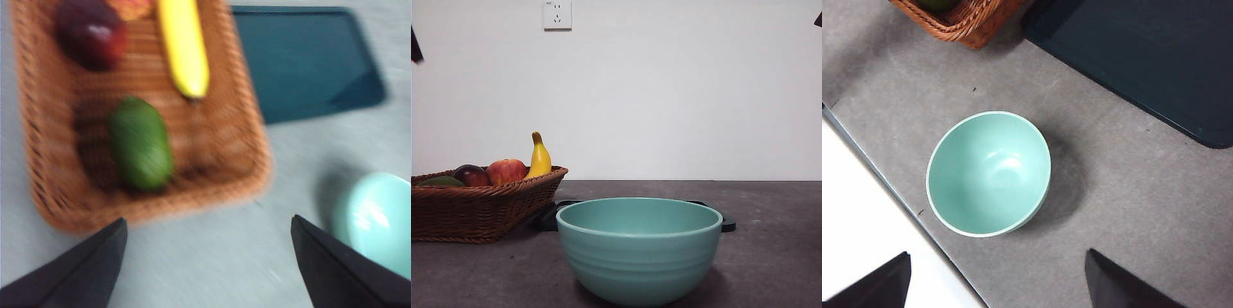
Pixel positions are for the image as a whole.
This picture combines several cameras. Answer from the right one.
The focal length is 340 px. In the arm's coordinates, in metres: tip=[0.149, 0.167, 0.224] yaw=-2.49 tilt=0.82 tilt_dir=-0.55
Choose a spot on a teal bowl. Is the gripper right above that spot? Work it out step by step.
Teal bowl: pixel (988, 173)
Spot straight below the gripper: (1078, 294)
Error right in the image ≈ -0.084 m
Error up in the image ≈ 0.121 m
Image right, in the arm's axes = (cos(yaw), sin(yaw)) = (cos(-2.49), sin(-2.49)) = (-0.795, -0.606)
Image up, in the arm's axes = (-sin(yaw), cos(yaw)) = (0.606, -0.795)
Move = error right × image right + error up × image up = -0.084 × (-0.795, -0.606) + 0.121 × (0.606, -0.795) = (0.140, -0.045) m
New position = tip + move = (0.149, 0.167) + (0.140, -0.045) = (0.289, 0.122) m
Length of the move = √(0.140² + (-0.045)²) = 0.147 m
Lined up (within 0.02 m)? 0.147 ≥ 0.02, so no
